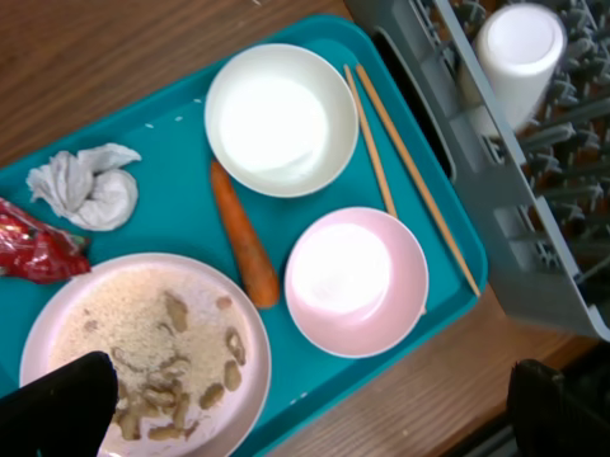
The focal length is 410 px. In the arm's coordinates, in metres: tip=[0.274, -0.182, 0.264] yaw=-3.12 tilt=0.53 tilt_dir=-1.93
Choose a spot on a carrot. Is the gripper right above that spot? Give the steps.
Carrot: at (257, 272)
Spot straight below the gripper: (248, 281)
Gap right in the picture ≈ 0.007 m
Gap up in the picture ≈ 0.007 m
Picture right, in the arm's axes = (cos(yaw), sin(yaw)) = (cos(-3.12), sin(-3.12)) = (-1.000, -0.022)
Picture up, in the arm's axes = (-sin(yaw), cos(yaw)) = (0.022, -1.000)
Move = gap right × picture right + gap up × picture up = 0.007 × (-1.000, -0.022) + 0.007 × (0.022, -1.000) = (-0.007, -0.007) m
Target = tip + move = (0.274, -0.182) + (-0.007, -0.007) = (0.267, -0.189) m
Length of the move = √((-0.007)² + (-0.007)²) = 0.010 m
Lined up (within 0.02 m)? 0.010 < 0.02, so yes
